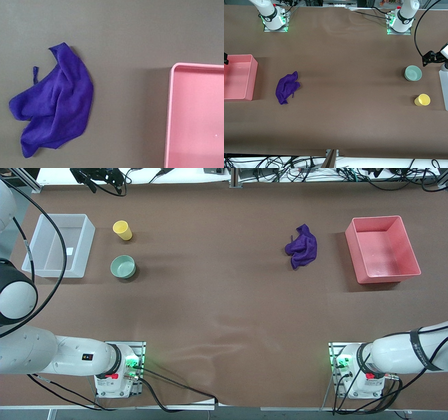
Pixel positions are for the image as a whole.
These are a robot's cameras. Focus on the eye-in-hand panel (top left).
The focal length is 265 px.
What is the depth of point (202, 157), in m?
0.597
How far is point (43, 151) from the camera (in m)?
0.591
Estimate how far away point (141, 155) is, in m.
0.595
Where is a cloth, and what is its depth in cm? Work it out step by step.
Location: (55, 101)
Endpoints: (10, 111), (92, 84)
Apparent size = sqrt((92 - 10)^2 + (111 - 84)^2) = 86 px
Real size: about 18.0 cm
Distance = focal length * real size / apparent size = 265 * 18.0 / 86 = 55.5 cm
